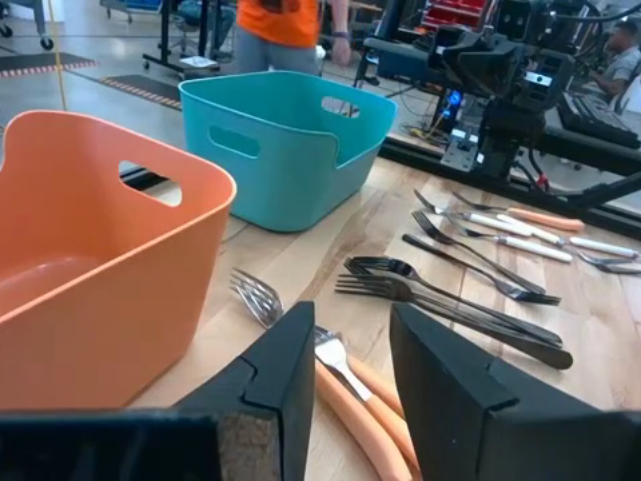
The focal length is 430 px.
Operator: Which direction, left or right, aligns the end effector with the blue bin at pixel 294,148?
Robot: Left.
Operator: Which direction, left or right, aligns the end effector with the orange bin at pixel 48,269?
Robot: Left.
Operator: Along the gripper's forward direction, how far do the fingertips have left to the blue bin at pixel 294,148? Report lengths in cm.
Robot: About 30.4 centimetres.
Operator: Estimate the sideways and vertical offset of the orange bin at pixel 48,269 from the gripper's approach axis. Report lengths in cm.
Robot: Left 21.8 centimetres, then down 7.7 centimetres.
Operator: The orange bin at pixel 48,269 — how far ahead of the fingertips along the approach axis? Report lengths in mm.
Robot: About 210 millimetres.
